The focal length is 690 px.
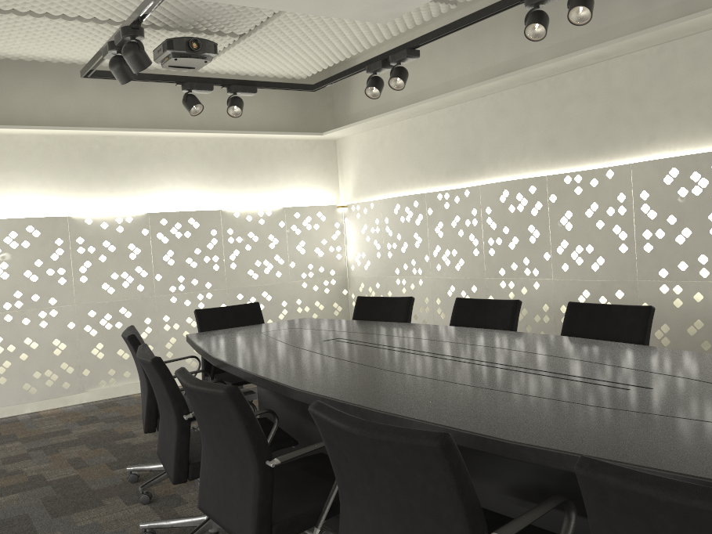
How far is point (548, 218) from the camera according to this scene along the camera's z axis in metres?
4.37

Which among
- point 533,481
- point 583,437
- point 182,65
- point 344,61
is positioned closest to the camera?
point 583,437

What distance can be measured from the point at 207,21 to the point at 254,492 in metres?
3.28

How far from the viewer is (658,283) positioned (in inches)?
149

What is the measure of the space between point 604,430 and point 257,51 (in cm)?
417

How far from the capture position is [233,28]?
440cm

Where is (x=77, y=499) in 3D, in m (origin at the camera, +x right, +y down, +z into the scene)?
(-1.28, 1.07, 3.18)

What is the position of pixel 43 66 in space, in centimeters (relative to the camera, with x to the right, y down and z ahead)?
(-230, -148, 507)

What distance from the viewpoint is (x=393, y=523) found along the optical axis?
1404 millimetres

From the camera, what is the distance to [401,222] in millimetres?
5618

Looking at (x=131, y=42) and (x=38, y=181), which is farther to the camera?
(x=38, y=181)

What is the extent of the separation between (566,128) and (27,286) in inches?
150

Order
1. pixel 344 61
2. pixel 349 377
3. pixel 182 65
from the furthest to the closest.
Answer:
pixel 344 61 → pixel 182 65 → pixel 349 377

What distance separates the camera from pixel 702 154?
3.50 meters

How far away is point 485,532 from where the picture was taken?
51.2 inches

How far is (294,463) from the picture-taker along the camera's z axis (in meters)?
2.28

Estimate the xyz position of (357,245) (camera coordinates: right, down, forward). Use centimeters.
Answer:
(1, -19, 619)

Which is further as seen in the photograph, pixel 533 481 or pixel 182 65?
pixel 182 65

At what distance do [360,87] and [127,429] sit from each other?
3443mm

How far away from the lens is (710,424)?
1.52 metres

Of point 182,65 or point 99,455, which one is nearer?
point 99,455

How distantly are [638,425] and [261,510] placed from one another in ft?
3.14

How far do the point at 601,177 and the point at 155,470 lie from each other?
2.90m
